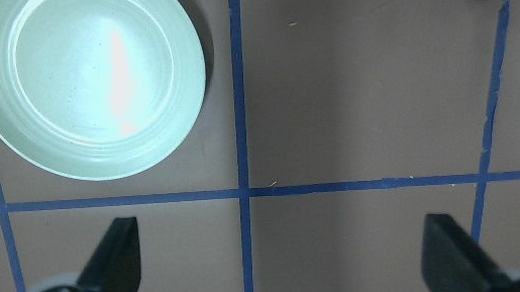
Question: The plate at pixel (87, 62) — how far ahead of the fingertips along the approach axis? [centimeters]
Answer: 26.6 centimeters.

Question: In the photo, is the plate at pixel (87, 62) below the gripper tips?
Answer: No.

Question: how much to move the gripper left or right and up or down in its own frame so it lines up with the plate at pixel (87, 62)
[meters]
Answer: 0.158 meters to the left, 0.027 meters up.

